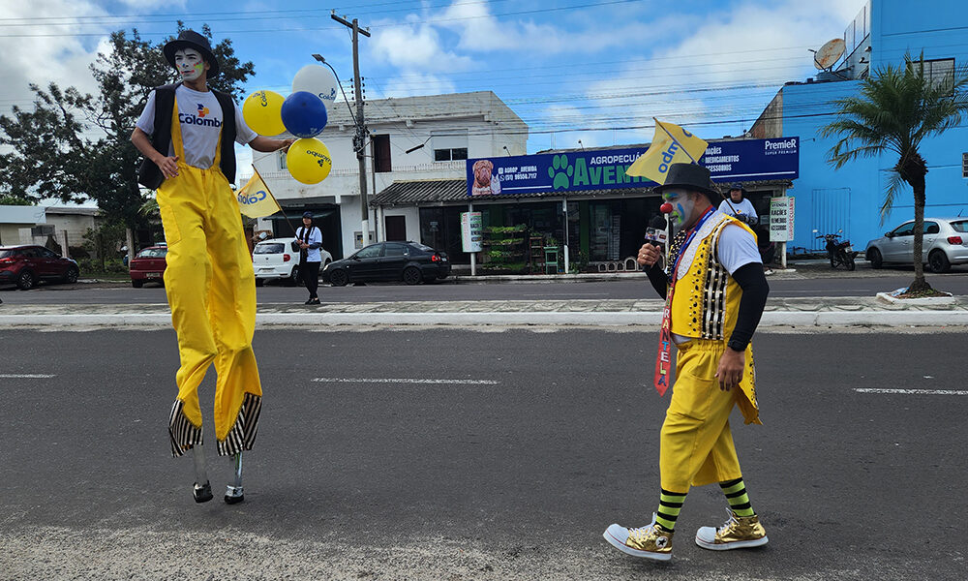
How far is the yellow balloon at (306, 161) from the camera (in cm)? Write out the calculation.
Edge pixels: (309, 138), (308, 184)
Actual size ≈ 29.9 cm
Apparent size = √((309 - 308)² + (184 - 138)²) = 46 px
Focal length ≈ 670 px
Depth = focal length · actual size / apparent size = 670 · 29.9 / 46 = 435.5 cm
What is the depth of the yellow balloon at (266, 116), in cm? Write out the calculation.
Edge pixels: (266, 90), (266, 136)
Actual size ≈ 28.5 cm
Apparent size = 136 - 90 = 46 px
Depth = focal length · actual size / apparent size = 670 · 28.5 / 46 = 415.1 cm
